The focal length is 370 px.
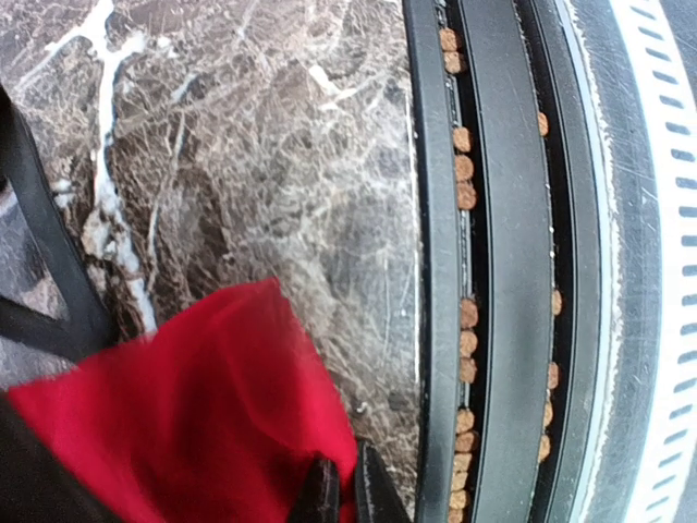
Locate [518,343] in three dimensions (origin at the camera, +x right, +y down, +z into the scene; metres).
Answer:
(0.052, 0.023, 0.098)

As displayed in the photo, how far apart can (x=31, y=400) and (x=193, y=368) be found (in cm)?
7.1

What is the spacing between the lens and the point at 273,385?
3.48 inches

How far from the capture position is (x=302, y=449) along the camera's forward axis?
85 millimetres

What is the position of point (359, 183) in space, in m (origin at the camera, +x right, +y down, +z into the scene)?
(0.005, -0.021, 0.099)

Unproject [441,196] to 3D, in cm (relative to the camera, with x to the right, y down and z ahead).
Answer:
(2.8, -1.8, 9.9)

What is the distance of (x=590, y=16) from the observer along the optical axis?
96mm

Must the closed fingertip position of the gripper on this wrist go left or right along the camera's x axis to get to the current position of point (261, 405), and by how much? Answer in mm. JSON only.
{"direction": "left", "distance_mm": 22}

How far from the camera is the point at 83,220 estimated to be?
9.9 cm

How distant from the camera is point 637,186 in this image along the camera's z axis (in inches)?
3.74

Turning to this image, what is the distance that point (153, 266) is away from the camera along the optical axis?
99mm

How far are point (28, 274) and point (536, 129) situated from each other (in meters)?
0.174

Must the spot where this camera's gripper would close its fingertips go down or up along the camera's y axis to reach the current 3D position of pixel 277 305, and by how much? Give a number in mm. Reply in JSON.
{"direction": "up", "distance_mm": 41}

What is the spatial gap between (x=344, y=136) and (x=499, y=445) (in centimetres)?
10.2

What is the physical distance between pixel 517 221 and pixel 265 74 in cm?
8.5

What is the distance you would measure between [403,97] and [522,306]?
0.227 ft

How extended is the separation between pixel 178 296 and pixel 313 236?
42 mm

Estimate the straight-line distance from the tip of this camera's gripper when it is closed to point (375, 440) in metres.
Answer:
0.011

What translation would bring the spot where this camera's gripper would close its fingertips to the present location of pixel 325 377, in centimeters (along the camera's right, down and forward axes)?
(-0.6, -2.3, 0.2)

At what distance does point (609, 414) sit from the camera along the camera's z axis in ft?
0.309

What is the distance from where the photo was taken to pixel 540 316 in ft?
0.323

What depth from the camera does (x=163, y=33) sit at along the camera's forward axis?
0.100m
